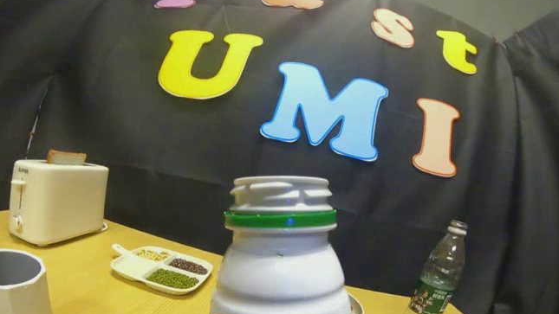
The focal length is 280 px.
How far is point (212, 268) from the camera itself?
17.68 inches

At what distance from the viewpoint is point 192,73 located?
825 mm

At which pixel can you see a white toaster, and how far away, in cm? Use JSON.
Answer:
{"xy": [58, 201], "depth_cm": 41.0}

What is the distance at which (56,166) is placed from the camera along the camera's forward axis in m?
0.411

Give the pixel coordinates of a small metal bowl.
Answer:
(358, 309)

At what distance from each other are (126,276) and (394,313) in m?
0.488

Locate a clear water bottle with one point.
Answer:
(437, 284)

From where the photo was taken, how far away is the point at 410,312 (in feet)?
1.098

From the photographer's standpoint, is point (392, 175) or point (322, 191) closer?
point (322, 191)

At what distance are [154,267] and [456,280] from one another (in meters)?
0.477

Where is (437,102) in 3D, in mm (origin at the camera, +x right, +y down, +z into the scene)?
(502, -237, 821)

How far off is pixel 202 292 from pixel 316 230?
1.209 feet

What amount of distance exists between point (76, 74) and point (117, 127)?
0.362 m

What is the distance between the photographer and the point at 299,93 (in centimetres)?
81.4

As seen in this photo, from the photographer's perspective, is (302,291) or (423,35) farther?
(423,35)

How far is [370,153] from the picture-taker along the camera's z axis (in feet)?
2.576

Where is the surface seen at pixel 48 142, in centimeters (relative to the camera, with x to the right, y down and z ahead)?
(-81.3, -13.2, 77.7)

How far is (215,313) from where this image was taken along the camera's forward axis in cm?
7.8

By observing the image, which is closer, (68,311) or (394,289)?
(68,311)

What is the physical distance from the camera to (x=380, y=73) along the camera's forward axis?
833 millimetres
